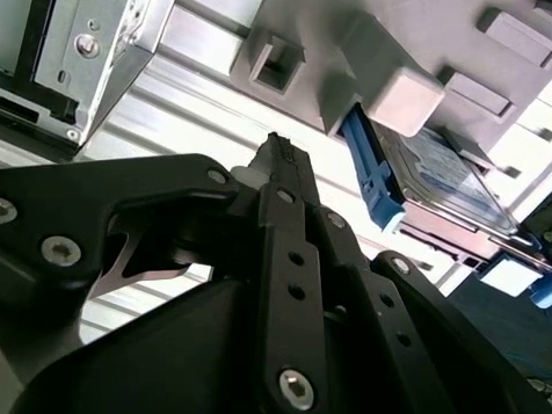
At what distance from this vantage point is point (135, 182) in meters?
0.10

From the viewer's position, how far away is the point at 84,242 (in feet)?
0.25

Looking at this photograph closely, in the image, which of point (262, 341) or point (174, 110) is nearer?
point (262, 341)

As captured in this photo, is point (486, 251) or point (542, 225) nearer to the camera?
point (486, 251)

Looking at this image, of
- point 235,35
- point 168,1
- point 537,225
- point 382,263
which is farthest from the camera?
point 537,225

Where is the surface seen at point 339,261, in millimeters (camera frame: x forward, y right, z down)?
(109, 15, 13)

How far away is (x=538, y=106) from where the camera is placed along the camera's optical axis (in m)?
0.37

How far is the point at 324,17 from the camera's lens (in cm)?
32.5

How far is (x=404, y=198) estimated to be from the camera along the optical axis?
23.2cm

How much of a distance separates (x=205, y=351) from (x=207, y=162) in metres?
0.06

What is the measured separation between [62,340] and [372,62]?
219 mm

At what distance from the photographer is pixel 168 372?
65mm

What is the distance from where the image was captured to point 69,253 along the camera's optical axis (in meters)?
0.07

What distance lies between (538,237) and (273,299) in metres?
1.59

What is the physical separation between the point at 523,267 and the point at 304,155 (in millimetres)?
165

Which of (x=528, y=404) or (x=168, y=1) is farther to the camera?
(x=168, y=1)

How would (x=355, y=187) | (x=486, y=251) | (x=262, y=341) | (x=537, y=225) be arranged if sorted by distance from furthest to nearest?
1. (x=537, y=225)
2. (x=355, y=187)
3. (x=486, y=251)
4. (x=262, y=341)

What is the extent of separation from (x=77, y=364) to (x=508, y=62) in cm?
36.5

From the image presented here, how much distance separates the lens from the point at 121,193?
0.09m

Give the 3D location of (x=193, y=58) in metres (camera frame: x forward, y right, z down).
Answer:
(0.343, -0.063, -0.113)

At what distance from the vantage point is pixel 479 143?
14.89 inches

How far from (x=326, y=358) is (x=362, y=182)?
7.90 inches

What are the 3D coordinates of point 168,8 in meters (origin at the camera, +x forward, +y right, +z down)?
(0.315, -0.076, -0.140)
